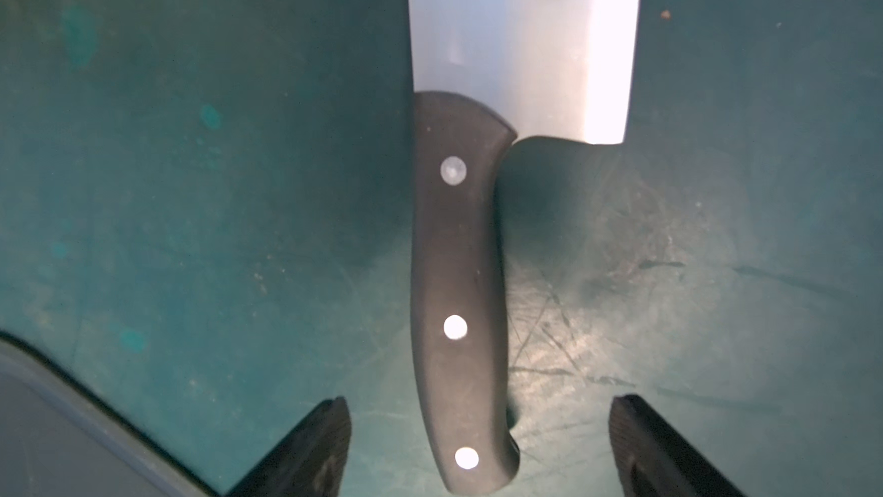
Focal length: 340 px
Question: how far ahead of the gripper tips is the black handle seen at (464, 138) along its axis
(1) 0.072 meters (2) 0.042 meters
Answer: (2) 0.042 meters

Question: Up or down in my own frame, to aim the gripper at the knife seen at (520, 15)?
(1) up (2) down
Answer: (1) up

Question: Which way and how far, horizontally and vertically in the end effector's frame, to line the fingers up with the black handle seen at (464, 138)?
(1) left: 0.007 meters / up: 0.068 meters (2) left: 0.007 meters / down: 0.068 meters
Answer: (1) left: 0.007 meters / up: 0.068 meters

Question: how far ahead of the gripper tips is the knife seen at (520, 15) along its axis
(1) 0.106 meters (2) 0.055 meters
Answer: (2) 0.055 meters

